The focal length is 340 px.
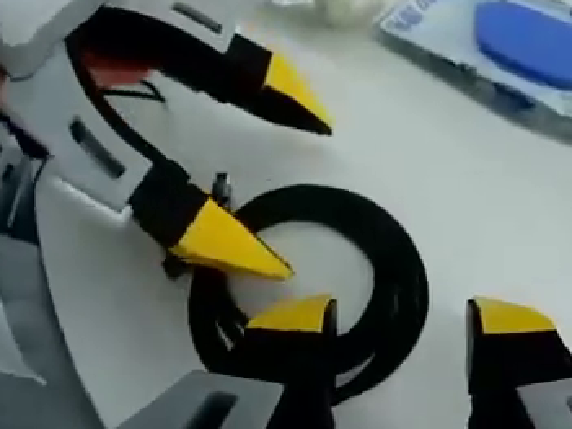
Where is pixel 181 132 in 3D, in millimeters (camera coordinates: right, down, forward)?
(-79, -55, 242)

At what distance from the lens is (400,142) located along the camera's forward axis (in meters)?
0.174

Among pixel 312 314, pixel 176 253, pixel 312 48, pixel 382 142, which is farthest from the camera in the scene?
pixel 312 48

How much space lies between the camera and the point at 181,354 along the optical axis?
6.64 inches

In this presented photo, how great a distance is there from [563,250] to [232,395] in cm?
14.4

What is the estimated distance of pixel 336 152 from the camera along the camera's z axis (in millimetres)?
185

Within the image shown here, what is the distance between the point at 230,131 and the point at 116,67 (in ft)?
0.309

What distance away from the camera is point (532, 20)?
16.1 centimetres

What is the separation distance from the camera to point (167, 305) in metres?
0.184

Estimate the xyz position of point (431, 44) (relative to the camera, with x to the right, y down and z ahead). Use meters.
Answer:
(0.087, -0.106, 0.182)

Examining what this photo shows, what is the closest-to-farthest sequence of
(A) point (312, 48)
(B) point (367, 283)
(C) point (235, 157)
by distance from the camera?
1. (B) point (367, 283)
2. (C) point (235, 157)
3. (A) point (312, 48)

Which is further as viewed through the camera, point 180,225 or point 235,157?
point 235,157

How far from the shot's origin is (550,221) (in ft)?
0.412

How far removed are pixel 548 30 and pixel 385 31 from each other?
119 mm

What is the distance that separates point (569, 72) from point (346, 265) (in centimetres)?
16.8

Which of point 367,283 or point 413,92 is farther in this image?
point 413,92

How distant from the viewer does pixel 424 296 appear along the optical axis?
13.3 cm

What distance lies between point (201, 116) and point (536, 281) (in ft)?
0.761

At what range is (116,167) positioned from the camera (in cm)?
11.2

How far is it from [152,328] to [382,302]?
0.423 ft

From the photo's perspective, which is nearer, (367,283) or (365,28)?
(367,283)

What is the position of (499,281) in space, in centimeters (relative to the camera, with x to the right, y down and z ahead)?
(8.8, 3.3, 12.6)

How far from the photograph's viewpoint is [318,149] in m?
0.191
